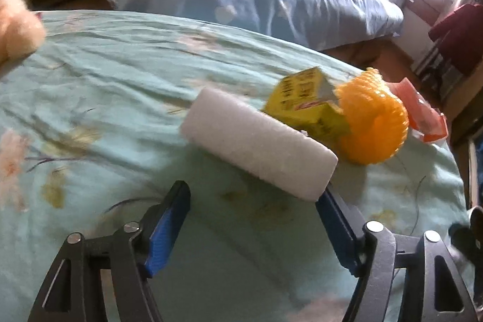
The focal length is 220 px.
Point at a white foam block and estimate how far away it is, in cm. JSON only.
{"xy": [222, 124], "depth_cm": 10.4}
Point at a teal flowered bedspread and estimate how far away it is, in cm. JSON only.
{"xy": [72, 131], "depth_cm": 12.2}
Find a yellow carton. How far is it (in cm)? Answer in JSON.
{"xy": [302, 100], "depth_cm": 13.3}
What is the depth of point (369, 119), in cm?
13.4
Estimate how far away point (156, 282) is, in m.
0.087
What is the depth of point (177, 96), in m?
0.167
